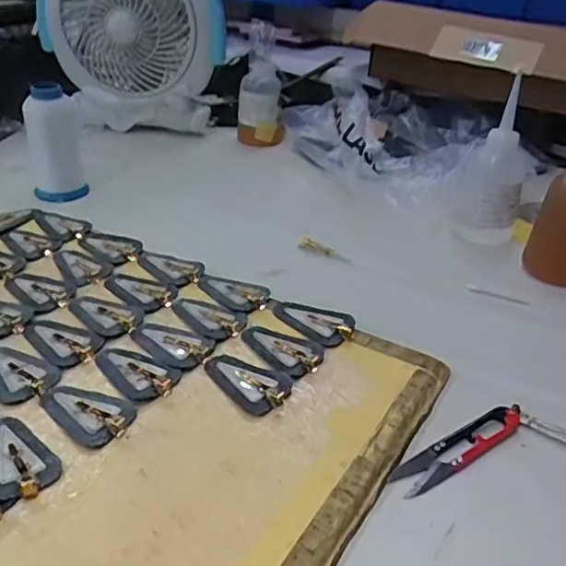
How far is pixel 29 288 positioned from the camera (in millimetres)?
499

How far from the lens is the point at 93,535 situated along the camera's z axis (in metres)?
0.310

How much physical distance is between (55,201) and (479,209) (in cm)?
47.2

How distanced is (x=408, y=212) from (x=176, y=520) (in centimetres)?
45.6

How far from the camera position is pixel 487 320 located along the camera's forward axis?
0.511 meters

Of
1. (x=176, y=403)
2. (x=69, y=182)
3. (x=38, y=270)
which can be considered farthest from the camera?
(x=69, y=182)

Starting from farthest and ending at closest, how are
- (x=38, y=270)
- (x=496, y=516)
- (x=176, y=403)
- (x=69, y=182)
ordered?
(x=69, y=182)
(x=38, y=270)
(x=176, y=403)
(x=496, y=516)

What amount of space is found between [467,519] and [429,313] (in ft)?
0.702

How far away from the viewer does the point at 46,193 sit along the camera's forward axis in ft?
2.219

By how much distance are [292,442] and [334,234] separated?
296mm

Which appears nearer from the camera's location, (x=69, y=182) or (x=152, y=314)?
(x=152, y=314)

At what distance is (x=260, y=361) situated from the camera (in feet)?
1.420

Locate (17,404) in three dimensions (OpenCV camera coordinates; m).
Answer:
(-0.173, 0.079, 0.385)

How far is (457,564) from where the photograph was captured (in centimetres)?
31.2

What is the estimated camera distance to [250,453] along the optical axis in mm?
361

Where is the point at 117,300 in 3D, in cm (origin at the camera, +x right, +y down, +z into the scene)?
(-13.8, 1.5, 49.3)

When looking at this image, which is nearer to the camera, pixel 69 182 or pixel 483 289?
pixel 483 289

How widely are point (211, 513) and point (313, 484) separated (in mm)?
61

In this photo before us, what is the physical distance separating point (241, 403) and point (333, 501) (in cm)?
9.5

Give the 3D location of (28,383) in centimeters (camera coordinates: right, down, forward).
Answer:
(-17.2, 6.8, 39.9)

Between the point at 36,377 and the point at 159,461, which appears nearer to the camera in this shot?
the point at 159,461

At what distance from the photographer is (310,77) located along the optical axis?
3.236ft

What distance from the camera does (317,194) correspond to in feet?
2.319
